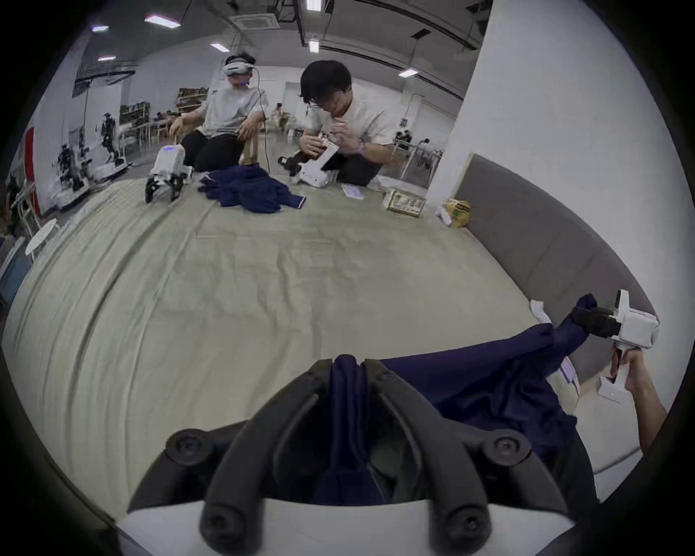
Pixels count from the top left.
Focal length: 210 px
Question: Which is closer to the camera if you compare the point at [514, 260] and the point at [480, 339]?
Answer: Going with the point at [480, 339].

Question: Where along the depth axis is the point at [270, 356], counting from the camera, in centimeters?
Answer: Its depth is about 26.0 centimeters.

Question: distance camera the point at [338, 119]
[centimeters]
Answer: It's about 78.1 centimeters away.

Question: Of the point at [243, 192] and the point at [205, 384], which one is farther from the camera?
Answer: It's the point at [243, 192].

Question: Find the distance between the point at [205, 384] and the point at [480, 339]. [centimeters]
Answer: Roughly 51.0 centimeters in a straight line.

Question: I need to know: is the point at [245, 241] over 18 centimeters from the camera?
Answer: yes

